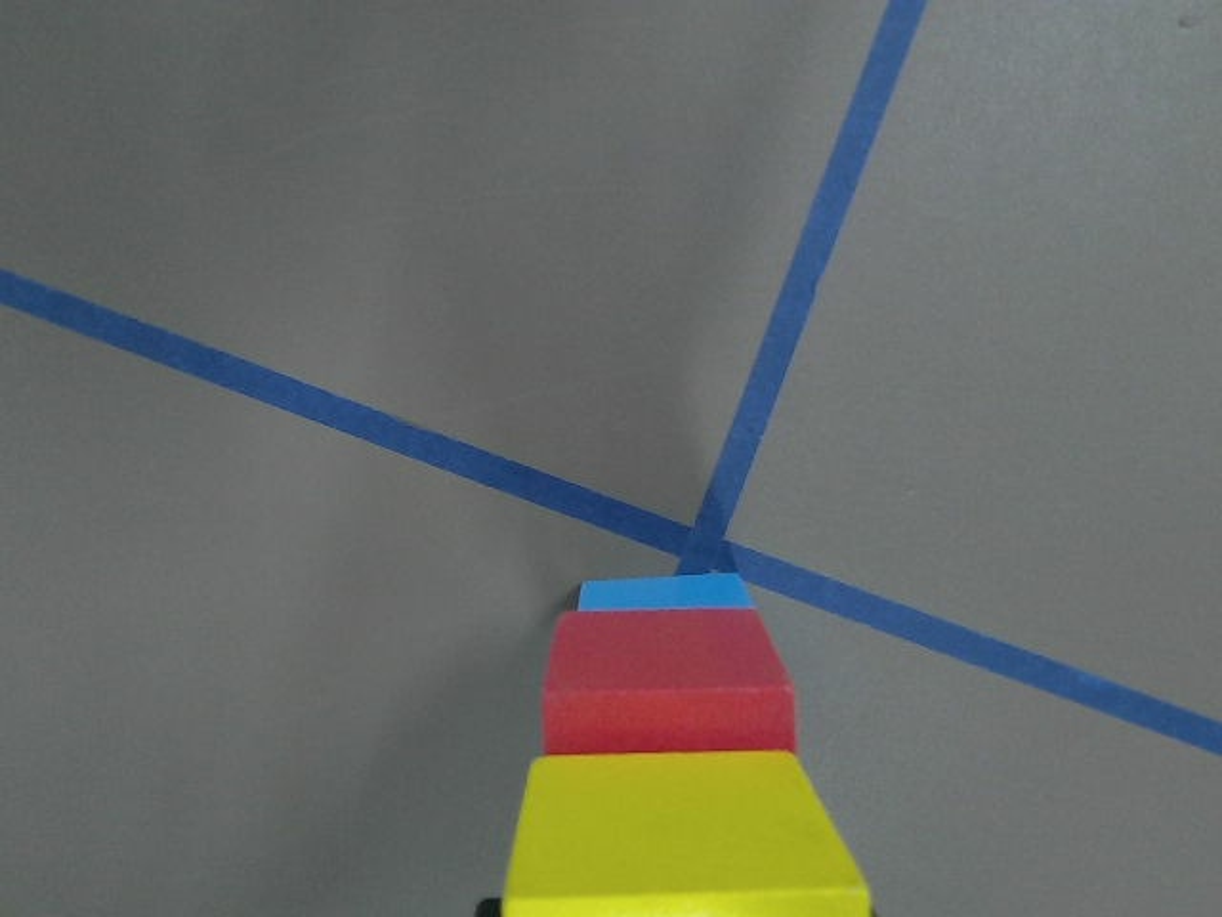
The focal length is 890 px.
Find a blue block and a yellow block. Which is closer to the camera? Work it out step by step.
Blue block: pixel (659, 595), depth ≈ 24.8 cm
Yellow block: pixel (667, 830), depth ≈ 14.2 cm
Compare the depths: 14.2 < 24.8
Closer: yellow block
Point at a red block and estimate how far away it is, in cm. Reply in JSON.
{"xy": [667, 684], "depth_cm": 17.4}
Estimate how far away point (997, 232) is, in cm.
25.2
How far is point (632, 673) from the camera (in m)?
0.179
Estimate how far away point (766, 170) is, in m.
0.251
